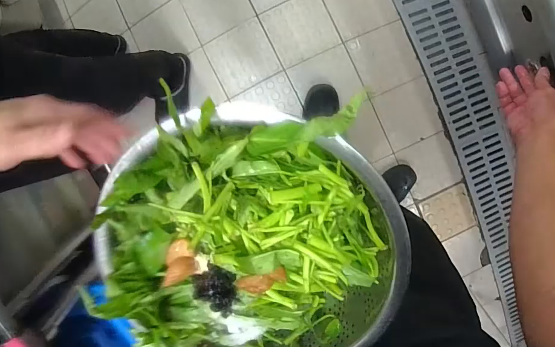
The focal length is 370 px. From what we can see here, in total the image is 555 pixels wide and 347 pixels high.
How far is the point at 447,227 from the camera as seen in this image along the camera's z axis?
124.9cm

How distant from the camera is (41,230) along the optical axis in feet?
2.629

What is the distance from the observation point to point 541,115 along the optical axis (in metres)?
0.383

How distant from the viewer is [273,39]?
3.720 feet

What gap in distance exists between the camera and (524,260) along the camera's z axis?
30.4cm

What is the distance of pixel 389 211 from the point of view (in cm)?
23.0

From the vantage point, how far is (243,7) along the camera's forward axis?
1.098 meters

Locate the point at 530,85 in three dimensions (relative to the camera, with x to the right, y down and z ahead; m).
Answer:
(0.376, -0.147, 0.462)

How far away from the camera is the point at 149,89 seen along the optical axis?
98.1cm

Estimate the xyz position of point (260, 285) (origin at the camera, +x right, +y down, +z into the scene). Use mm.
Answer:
(-12, 69, 225)

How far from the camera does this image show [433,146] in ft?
3.860

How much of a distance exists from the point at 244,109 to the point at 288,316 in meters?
1.012

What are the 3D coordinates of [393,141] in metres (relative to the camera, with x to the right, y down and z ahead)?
(0.379, -0.110, 1.191)
